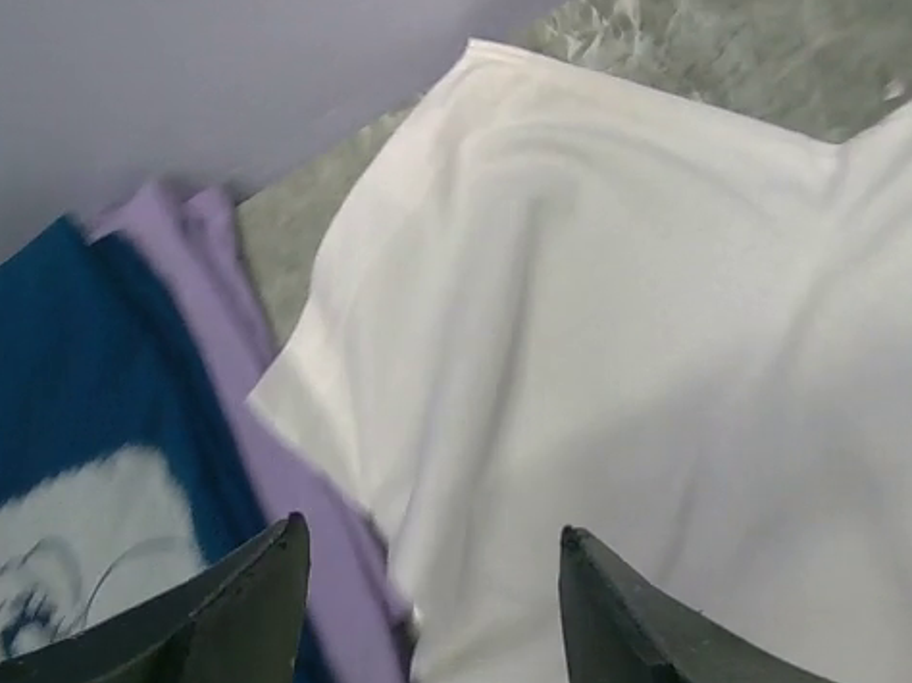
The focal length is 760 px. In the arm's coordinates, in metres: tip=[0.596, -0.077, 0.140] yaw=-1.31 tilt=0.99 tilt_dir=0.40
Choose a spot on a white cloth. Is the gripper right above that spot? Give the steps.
White cloth: pixel (755, 351)
Going straight down, the gripper lands at: (520, 533)
Error right in the picture ≈ 0.084 m
Error up in the picture ≈ 0.066 m
Picture right, in the arm's axes = (cos(yaw), sin(yaw)) = (cos(-1.31), sin(-1.31)) = (0.258, -0.966)
Picture up, in the arm's axes = (-sin(yaw), cos(yaw)) = (0.966, 0.258)
Move = error right × picture right + error up × picture up = 0.084 × (0.258, -0.966) + 0.066 × (0.966, 0.258) = (0.085, -0.064) m
Goal = tip + move = (0.596, -0.077) + (0.085, -0.064) = (0.681, -0.141) m
Distance to move = √(0.085² + (-0.064)²) = 0.106 m
Lined up (within 0.02 m)? 0.106 ≥ 0.02, so no
